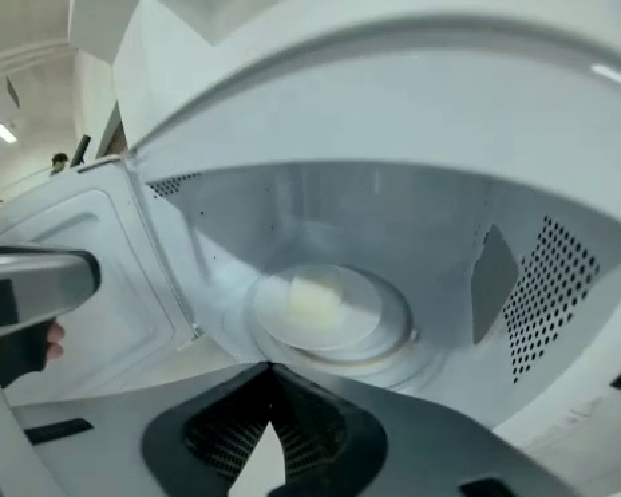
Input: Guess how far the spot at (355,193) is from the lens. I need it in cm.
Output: About 33.0 cm.
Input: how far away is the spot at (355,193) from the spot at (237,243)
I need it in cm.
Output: About 20.3 cm.
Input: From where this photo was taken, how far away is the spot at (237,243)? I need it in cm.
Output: About 28.0 cm.
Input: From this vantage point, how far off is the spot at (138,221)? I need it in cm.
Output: About 15.2 cm.
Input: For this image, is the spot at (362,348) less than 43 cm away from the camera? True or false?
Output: True.
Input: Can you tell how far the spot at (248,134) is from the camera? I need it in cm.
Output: About 6.4 cm.
